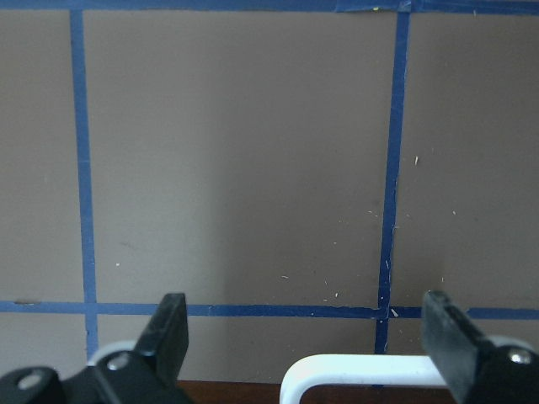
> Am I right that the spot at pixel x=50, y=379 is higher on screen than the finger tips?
no
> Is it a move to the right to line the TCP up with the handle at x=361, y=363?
yes
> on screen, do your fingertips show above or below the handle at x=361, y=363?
above
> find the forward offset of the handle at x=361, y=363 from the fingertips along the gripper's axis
about 0.007m
